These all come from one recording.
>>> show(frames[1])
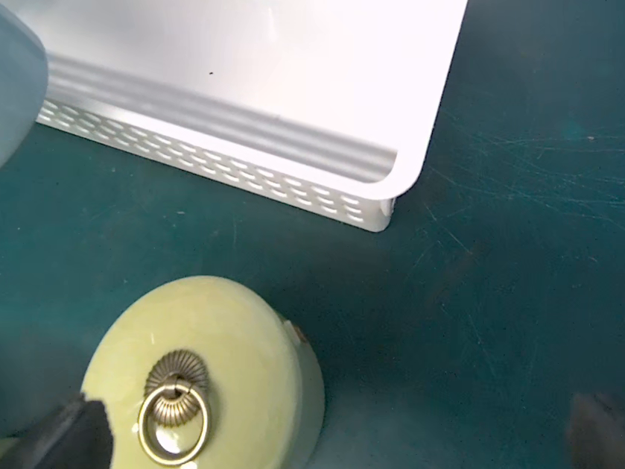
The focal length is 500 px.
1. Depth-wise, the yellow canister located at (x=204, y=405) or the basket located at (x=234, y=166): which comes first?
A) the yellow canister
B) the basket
A)
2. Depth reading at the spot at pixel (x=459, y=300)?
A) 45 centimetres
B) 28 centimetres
B)
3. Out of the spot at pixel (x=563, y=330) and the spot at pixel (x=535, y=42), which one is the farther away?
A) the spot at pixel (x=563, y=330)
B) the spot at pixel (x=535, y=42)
B)
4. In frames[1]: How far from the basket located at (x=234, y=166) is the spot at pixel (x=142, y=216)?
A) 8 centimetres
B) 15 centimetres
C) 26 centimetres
A)
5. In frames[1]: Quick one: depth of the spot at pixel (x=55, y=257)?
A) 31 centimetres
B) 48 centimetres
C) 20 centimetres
A)
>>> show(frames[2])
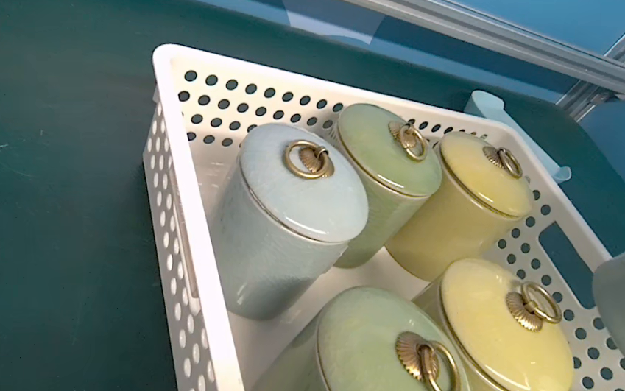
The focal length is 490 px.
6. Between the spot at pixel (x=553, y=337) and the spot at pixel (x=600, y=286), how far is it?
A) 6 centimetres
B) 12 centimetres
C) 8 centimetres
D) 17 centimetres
A)
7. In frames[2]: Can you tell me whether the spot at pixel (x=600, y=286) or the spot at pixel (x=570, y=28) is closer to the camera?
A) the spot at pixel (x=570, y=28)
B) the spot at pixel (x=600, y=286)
B)
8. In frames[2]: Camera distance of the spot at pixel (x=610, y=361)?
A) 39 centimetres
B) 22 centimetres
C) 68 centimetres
A)
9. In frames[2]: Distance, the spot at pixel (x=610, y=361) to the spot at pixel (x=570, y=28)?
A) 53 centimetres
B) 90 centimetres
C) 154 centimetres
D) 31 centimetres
A)
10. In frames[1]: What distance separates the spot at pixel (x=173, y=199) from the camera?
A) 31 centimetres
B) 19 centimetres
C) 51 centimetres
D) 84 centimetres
A)
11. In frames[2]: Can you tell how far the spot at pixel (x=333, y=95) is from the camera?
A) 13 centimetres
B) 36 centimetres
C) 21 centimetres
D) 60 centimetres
B)
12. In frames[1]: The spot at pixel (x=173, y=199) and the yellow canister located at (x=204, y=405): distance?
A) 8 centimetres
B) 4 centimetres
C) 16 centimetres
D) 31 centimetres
C)
